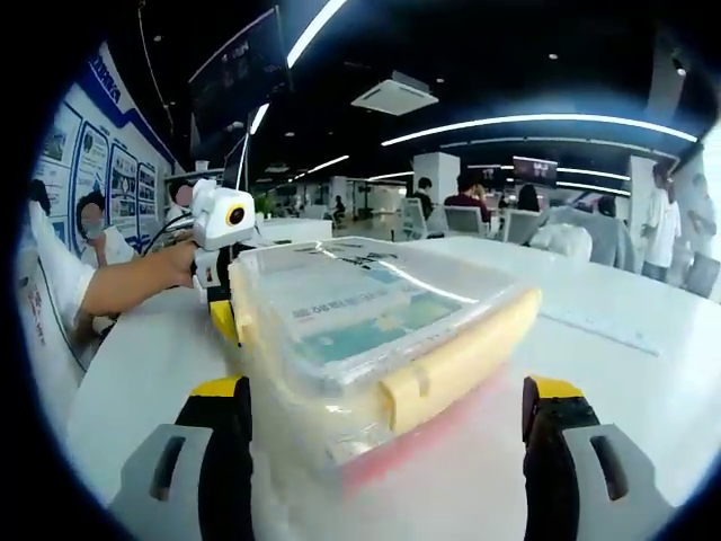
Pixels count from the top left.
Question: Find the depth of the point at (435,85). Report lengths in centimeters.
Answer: 260.0 cm

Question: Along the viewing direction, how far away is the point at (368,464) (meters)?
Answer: 0.104 m

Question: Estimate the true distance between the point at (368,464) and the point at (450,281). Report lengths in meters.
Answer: 0.117 m

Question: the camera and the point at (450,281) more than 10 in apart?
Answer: No

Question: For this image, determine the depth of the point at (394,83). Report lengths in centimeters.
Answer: 241.2 cm

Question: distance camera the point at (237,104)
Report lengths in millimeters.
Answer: 577 mm

